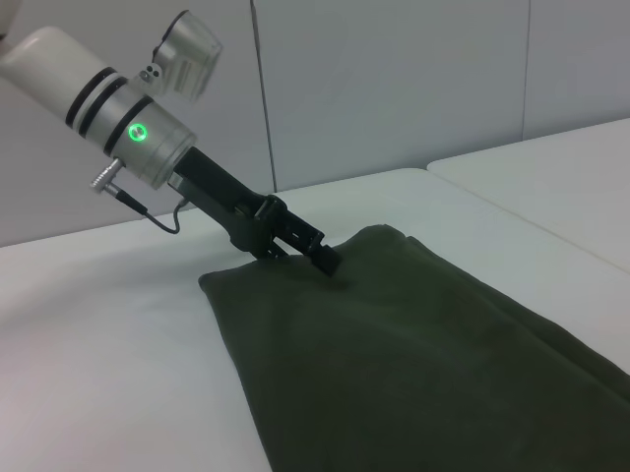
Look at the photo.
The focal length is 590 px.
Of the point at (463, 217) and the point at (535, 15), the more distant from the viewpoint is the point at (535, 15).
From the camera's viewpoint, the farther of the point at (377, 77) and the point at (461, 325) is the point at (377, 77).
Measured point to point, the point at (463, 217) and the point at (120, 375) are 39 cm apart.
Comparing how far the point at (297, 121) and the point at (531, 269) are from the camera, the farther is the point at (297, 121).
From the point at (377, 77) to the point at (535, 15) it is 24 cm.
